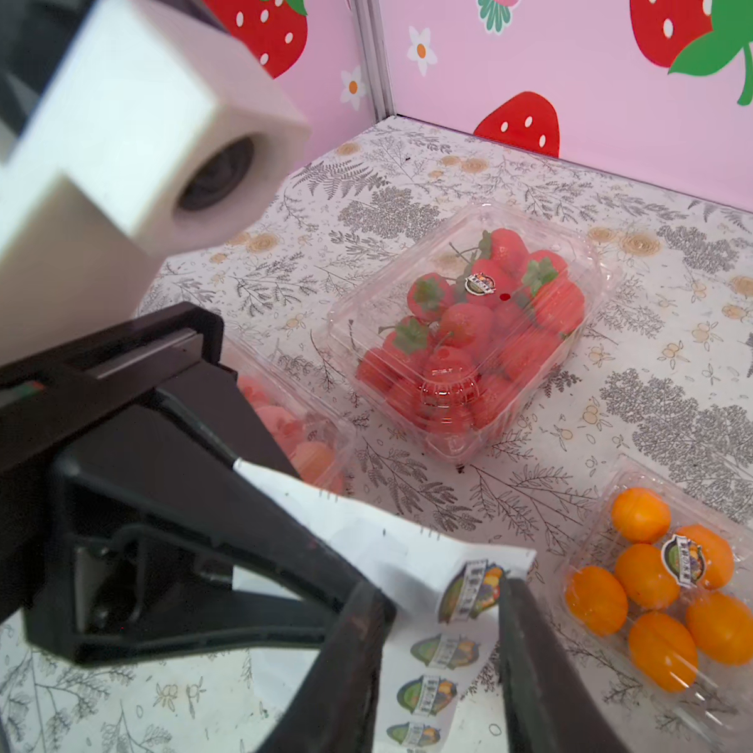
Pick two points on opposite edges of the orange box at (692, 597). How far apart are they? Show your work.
True span ~ 10.7 cm
Endpoints: (642, 682), (737, 523)
Span in the image = sqrt((737 - 642)**2 + (682 - 523)**2) = 185 px
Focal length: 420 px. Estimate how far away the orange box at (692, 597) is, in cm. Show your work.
Distance from the camera = focal length * true span / span in the image = 420 * 10.7 / 185 = 24.3 cm
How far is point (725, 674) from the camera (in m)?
0.227
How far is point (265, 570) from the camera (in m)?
0.094
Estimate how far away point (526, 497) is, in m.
0.299
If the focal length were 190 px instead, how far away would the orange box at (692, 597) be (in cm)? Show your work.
Distance from the camera = focal length * true span / span in the image = 190 * 10.7 / 185 = 11.0 cm
